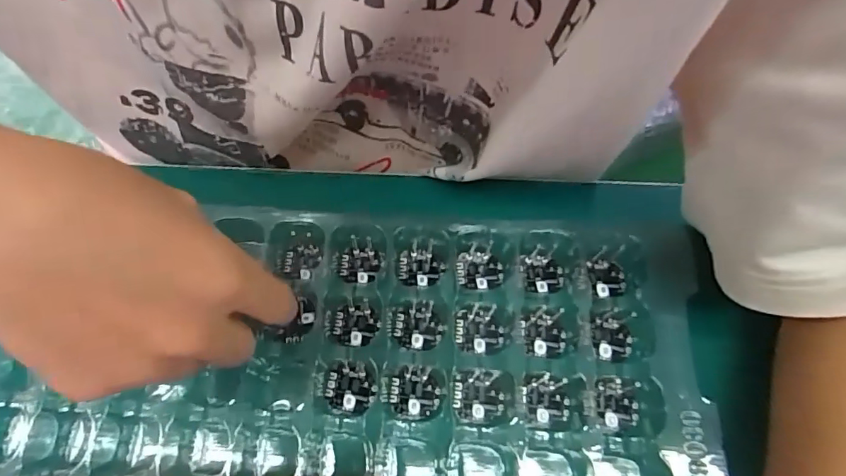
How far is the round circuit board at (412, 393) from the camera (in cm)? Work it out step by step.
Opposite edges: (386, 394), (445, 394)
Actual span ~ 2.9 cm
Span in the image = 445 - 386 = 59 px
Focal length ~ 480 px
Distance = focal length * actual span / span in the image = 480 * 2.9 / 59 = 23.6 cm
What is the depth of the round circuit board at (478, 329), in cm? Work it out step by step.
Opposite edges: (454, 329), (509, 329)
Actual span ~ 2.8 cm
Span in the image = 509 - 454 = 55 px
Distance = focal length * actual span / span in the image = 480 * 2.8 / 55 = 24.4 cm
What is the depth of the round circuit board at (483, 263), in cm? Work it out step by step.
Opposite edges: (479, 242), (479, 291)
Actual span ~ 2.7 cm
Span in the image = 291 - 242 = 49 px
Distance = focal length * actual span / span in the image = 480 * 2.7 / 49 = 26.4 cm
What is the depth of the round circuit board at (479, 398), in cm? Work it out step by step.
Opposite edges: (452, 398), (513, 398)
Actual span ~ 3.0 cm
Span in the image = 513 - 452 = 61 px
Distance = focal length * actual span / span in the image = 480 * 3.0 / 61 = 23.6 cm
